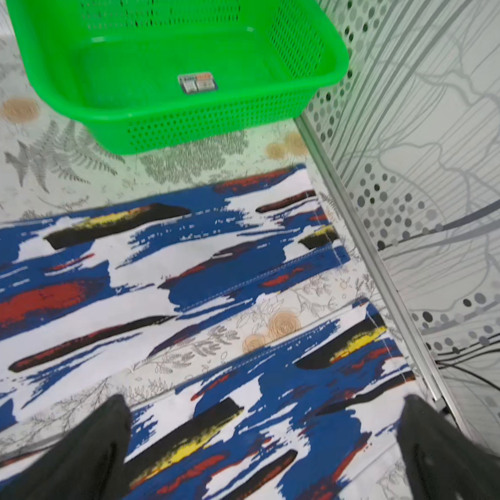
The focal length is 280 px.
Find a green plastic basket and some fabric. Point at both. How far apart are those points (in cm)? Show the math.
Green plastic basket: pixel (108, 54), depth ≈ 40.8 cm
Fabric: pixel (16, 311), depth ≈ 27.3 cm
Difference across the image ≈ 32.1 cm
Depth difference = 40.8 - 27.3 = 13.5 cm
Straight-line distance = √(difference across the image² + depth difference²) = √(32.1² + 13.5²) = 34.8 cm
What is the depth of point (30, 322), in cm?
27.2
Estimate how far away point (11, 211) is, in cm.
30.8
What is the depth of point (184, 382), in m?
0.286
